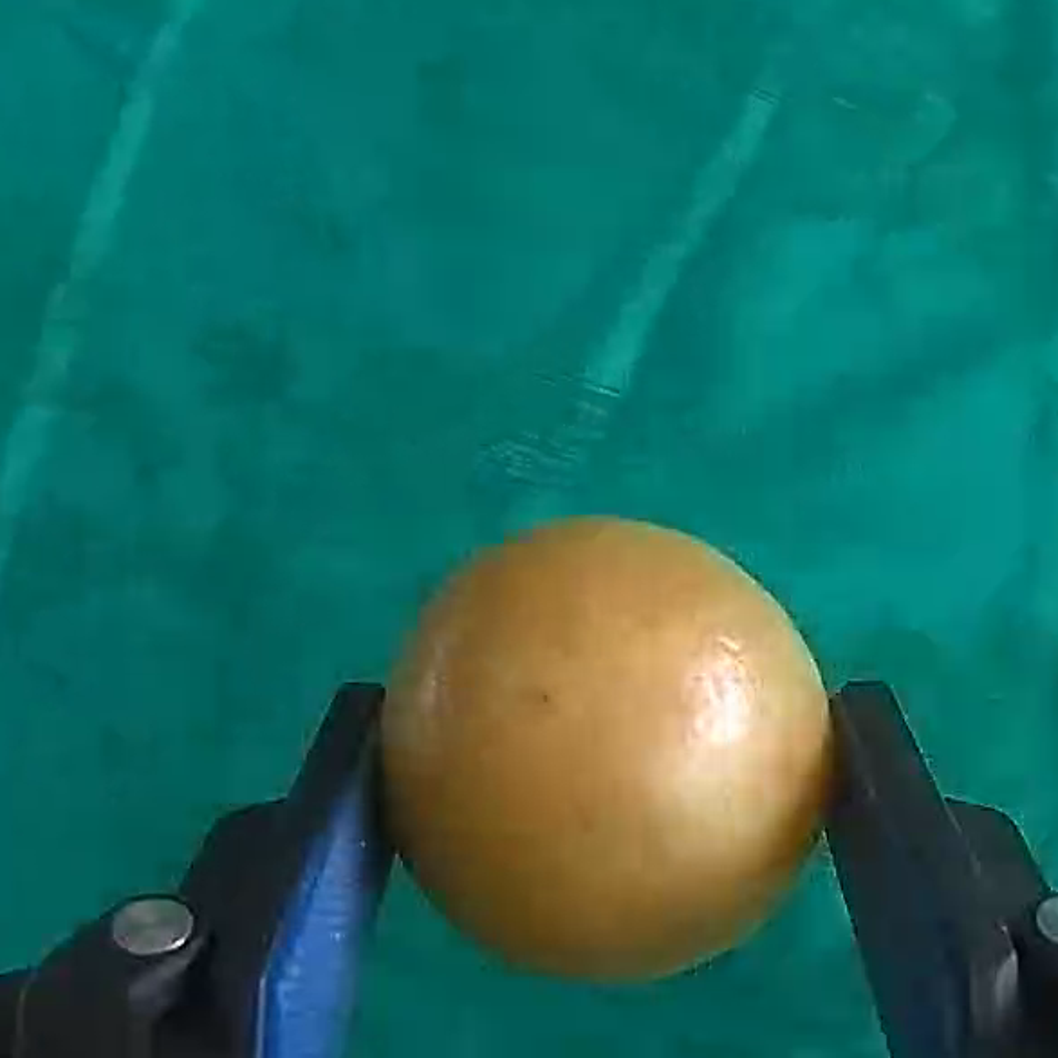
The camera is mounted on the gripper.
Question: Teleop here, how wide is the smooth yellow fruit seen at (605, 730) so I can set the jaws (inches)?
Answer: It measures about 1.7 in.

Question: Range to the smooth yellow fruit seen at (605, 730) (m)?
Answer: It's 0.096 m away.

